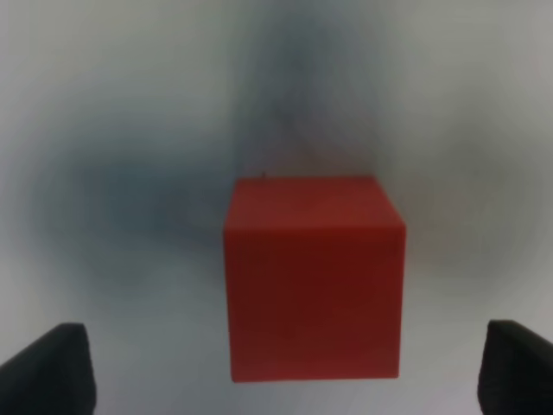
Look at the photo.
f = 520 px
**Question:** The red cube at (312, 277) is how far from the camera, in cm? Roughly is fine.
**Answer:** Around 14cm.

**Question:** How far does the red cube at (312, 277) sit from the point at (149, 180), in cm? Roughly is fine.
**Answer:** Around 8cm.

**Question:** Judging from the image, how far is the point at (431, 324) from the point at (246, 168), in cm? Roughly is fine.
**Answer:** Around 9cm.

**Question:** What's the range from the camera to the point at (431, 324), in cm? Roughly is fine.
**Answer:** Around 20cm.

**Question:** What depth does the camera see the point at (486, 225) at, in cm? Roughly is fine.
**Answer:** Around 19cm.

